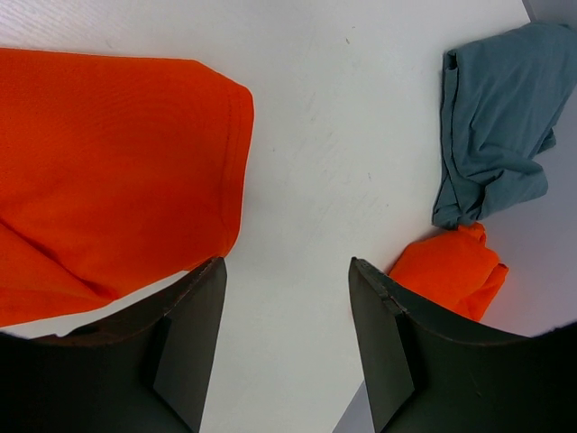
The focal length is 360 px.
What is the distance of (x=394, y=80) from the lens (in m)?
0.314

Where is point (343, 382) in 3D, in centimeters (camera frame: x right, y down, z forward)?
(7.2, 20.6, 43.7)

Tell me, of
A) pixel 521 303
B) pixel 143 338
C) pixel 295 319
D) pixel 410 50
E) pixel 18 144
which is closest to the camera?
pixel 143 338

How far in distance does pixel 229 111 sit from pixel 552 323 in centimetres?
42.2

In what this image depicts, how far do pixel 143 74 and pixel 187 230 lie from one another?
100mm

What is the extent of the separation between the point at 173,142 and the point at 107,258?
0.082 metres

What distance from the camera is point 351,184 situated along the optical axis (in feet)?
1.085

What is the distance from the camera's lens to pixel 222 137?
244 millimetres

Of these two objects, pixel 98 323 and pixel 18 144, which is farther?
pixel 18 144

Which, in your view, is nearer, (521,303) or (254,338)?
(254,338)

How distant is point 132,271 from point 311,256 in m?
0.166

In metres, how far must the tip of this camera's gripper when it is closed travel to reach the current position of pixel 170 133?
0.128

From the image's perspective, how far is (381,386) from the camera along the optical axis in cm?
9.7

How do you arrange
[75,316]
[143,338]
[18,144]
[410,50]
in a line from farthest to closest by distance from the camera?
[410,50] → [75,316] → [18,144] → [143,338]

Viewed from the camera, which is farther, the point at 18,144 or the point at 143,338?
the point at 18,144

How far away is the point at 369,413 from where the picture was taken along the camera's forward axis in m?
0.495

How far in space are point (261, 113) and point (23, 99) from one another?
143 mm

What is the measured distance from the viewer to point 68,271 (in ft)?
0.680

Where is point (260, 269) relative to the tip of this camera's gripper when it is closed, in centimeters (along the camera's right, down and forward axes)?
(-2.2, 2.6, 16.1)

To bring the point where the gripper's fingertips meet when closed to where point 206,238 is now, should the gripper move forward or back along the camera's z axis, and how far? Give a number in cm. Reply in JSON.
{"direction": "forward", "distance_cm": 10.2}

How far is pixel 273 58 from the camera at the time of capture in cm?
25.1

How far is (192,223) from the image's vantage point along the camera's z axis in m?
0.241

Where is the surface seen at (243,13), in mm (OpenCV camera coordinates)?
(-27, -131, 230)

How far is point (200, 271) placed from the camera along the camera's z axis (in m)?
0.125

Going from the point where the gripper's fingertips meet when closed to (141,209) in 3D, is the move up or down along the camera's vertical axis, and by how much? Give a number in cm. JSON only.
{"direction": "up", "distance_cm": 2.4}

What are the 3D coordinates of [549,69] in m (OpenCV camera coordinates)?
(0.281, -0.154, 0.373)

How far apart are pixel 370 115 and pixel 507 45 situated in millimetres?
158
